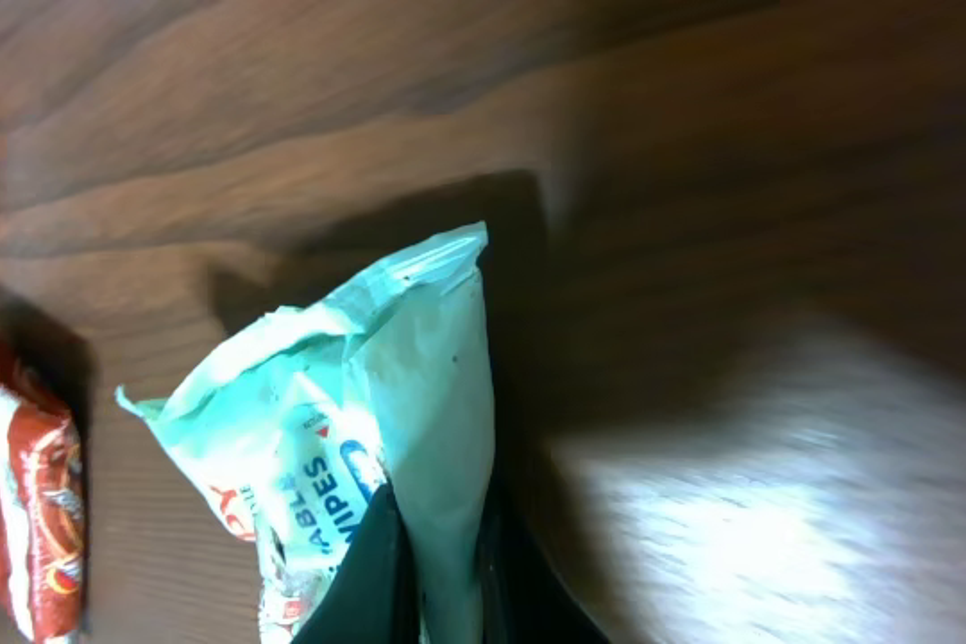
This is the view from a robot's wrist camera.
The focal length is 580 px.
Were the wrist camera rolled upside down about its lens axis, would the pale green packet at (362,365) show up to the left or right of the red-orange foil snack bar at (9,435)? Left
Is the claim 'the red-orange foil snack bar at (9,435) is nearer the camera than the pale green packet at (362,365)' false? Yes
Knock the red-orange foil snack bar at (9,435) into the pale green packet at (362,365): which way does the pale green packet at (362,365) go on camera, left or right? Right
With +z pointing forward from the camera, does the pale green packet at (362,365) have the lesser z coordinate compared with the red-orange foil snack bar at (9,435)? Yes
